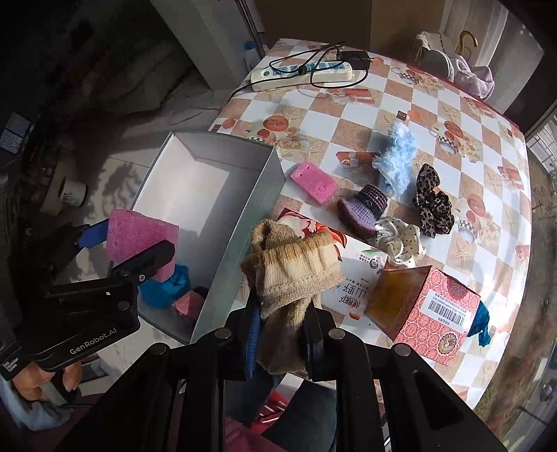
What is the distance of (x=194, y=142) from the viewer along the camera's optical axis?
337 mm

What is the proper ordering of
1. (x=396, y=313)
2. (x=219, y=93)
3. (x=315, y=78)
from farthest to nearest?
(x=219, y=93) > (x=315, y=78) > (x=396, y=313)

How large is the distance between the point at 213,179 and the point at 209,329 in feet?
0.867

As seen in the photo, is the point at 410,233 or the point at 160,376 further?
the point at 410,233

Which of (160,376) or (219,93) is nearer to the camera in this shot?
(160,376)

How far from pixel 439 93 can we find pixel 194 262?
661 mm

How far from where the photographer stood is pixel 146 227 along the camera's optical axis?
0.144 m

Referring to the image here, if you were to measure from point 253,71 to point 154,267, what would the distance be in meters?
0.477

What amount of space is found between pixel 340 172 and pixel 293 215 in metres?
0.130

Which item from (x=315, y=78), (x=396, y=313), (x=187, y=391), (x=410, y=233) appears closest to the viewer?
(x=187, y=391)

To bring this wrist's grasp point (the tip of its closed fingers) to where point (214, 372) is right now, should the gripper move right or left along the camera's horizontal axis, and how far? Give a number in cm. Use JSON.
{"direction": "left", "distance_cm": 2.3}

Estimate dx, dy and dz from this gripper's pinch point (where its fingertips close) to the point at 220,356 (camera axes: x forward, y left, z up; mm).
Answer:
(-59, 24, -9)

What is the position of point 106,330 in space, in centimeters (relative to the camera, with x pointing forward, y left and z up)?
(7.9, 9.3, -5.0)

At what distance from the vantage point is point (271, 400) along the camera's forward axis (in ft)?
1.781

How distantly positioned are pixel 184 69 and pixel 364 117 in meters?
1.556

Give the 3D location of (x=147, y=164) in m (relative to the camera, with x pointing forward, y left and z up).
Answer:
(1.172, 0.888, 0.484)

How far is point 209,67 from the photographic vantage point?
947 millimetres

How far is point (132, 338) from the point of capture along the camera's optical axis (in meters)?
1.005

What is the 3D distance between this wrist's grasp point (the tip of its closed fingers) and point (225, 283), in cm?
16.5

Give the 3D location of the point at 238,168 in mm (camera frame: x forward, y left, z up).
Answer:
(372, 77, 127)

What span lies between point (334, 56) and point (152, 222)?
1.854ft

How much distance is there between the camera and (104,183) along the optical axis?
4.202 feet

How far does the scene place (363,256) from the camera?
0.250 m

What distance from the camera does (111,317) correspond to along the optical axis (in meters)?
0.080

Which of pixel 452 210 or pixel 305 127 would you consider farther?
pixel 305 127

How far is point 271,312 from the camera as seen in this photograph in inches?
3.98

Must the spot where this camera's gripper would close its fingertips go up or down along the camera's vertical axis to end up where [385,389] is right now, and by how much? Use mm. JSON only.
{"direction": "down", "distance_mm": 21}
